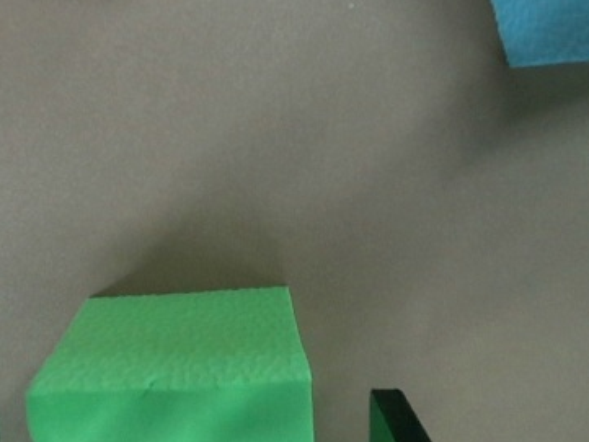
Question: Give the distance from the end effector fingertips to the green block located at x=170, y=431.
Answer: 0.037 meters

